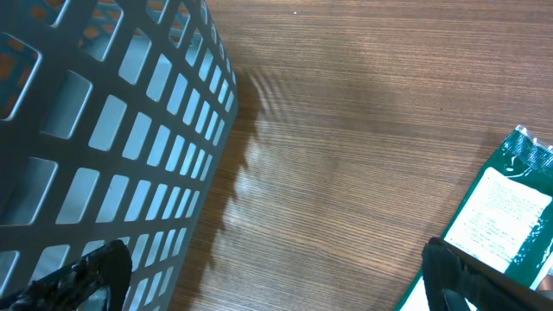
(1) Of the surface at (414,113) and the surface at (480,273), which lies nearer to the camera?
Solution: surface at (480,273)
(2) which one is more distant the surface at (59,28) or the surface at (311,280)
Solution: surface at (311,280)
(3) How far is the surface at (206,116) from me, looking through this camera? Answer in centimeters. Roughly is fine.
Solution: 28
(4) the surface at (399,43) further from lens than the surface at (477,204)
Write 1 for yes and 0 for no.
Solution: 1
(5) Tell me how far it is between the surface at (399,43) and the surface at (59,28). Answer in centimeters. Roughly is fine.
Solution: 31
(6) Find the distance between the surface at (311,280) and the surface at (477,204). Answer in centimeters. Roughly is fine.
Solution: 17
